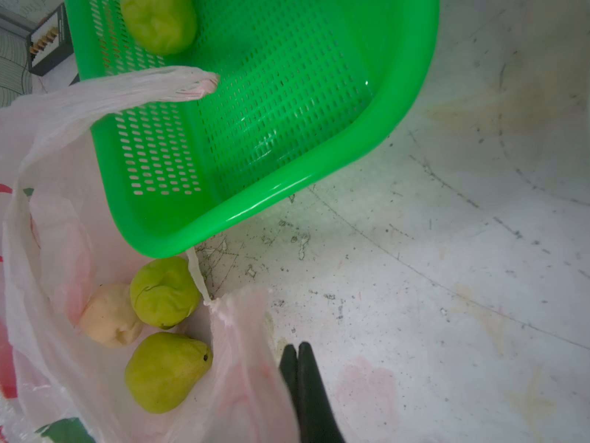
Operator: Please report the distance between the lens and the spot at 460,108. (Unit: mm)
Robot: Approximately 184 mm
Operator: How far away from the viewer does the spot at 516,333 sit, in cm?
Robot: Approximately 17.2 cm
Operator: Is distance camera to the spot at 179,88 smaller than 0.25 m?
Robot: Yes
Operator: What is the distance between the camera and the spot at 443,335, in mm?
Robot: Approximately 191 mm
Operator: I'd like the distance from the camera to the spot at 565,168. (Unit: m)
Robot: Approximately 0.160 m
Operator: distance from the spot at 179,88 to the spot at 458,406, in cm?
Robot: Approximately 31.0 cm
